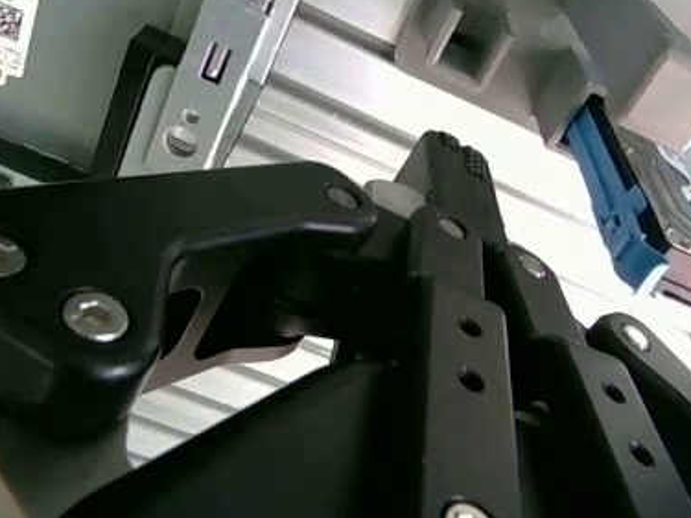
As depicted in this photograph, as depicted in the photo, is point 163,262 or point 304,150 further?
point 304,150

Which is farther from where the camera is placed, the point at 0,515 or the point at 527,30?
the point at 527,30

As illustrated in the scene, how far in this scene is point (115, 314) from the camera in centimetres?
7.6

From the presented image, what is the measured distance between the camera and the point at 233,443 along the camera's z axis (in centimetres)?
7.3

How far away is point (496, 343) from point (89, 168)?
17.5 cm

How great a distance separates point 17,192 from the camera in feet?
0.281

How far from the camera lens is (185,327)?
9.9cm

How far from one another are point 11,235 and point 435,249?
5.9 cm

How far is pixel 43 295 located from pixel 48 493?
19mm

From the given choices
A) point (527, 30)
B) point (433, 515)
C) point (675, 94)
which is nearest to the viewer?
point (433, 515)

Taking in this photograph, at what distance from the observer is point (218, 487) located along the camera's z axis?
68 millimetres

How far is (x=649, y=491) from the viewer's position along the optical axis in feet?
0.253

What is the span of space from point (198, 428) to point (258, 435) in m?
0.480

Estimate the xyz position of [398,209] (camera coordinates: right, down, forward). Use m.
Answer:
(0.010, -0.009, 0.130)

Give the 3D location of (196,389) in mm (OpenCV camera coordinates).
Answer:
(-101, 89, 512)

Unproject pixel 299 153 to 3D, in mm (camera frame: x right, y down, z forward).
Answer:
(-25, -58, 401)

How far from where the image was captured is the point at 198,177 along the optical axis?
0.103m

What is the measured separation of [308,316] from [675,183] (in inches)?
8.48

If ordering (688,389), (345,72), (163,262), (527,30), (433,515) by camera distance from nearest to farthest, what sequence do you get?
1. (433,515)
2. (163,262)
3. (688,389)
4. (527,30)
5. (345,72)

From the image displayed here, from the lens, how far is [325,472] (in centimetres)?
7.4

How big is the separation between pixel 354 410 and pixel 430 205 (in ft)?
0.170

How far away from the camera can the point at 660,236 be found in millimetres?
236

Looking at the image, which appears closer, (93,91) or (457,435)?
(457,435)
